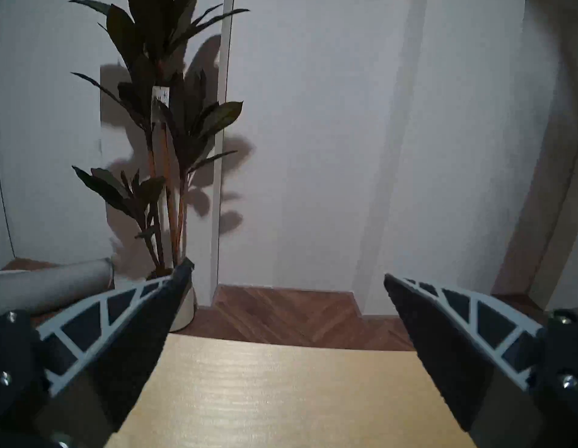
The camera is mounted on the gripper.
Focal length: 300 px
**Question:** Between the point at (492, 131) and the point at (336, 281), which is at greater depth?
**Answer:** the point at (336, 281)

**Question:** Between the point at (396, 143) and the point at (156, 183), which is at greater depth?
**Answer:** the point at (396, 143)

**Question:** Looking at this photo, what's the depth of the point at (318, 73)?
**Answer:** approx. 1.28 m

